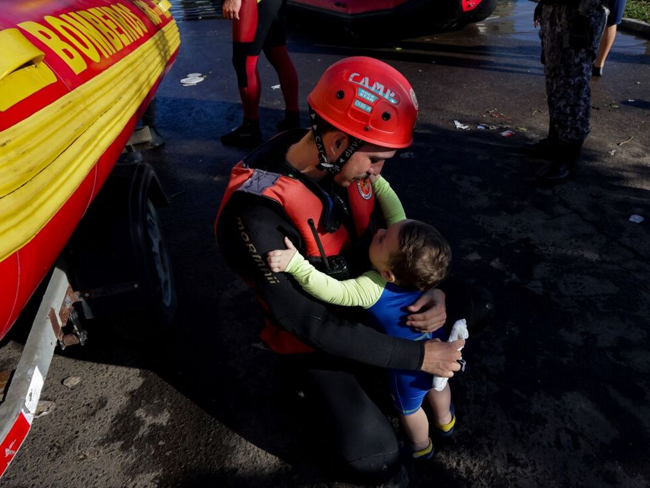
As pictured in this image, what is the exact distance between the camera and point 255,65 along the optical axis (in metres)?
4.94

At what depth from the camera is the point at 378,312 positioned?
6.80 feet

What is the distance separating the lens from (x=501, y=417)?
247 centimetres

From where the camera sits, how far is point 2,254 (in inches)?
59.3

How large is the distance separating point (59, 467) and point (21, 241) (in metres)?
1.33

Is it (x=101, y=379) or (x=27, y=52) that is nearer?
(x=27, y=52)

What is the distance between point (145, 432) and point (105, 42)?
2449 mm

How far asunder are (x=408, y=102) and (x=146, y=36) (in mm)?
3062

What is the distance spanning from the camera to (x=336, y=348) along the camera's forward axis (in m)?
1.92

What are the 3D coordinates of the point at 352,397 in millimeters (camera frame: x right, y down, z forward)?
(128, 707, 2174)

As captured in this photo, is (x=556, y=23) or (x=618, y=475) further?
(x=556, y=23)

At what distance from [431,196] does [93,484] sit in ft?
10.9

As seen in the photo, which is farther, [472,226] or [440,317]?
[472,226]

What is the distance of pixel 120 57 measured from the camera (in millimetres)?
3180

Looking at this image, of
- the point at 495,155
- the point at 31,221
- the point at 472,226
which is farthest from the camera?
the point at 495,155

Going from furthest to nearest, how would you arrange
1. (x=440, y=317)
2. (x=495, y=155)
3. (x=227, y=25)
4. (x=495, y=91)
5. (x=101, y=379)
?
(x=227, y=25)
(x=495, y=91)
(x=495, y=155)
(x=101, y=379)
(x=440, y=317)

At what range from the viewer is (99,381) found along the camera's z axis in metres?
2.74

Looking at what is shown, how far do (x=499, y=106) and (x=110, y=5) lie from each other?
461 cm

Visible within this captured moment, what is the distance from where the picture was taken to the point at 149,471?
2275 millimetres

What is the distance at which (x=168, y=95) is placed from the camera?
6894 millimetres

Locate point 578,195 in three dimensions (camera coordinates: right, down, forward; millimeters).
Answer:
(2233, -430, 4184)

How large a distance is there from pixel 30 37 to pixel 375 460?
2573mm

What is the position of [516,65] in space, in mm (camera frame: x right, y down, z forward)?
(3037, -2830, 7505)
